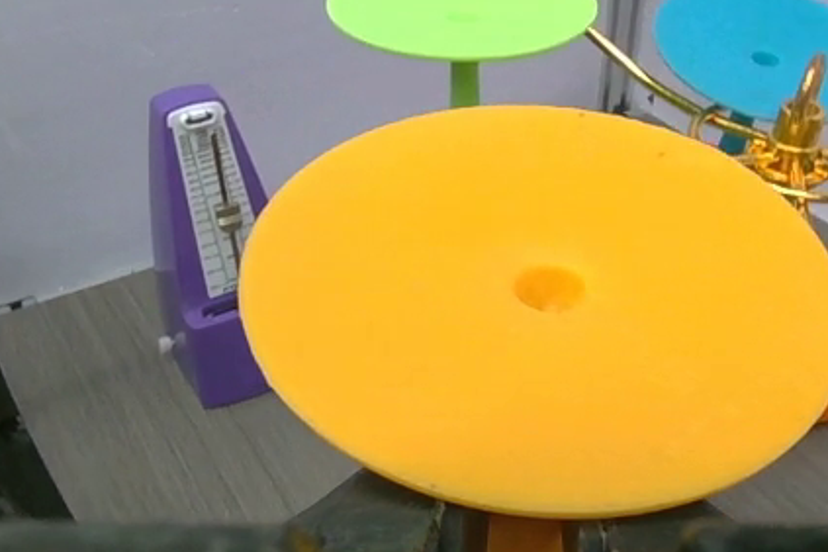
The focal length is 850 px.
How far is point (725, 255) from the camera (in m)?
0.110
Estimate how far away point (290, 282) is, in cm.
9.8
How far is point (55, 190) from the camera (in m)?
0.689
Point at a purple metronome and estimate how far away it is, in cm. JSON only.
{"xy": [206, 186], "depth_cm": 51.8}
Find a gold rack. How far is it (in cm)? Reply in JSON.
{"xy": [789, 157], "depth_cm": 23.8}
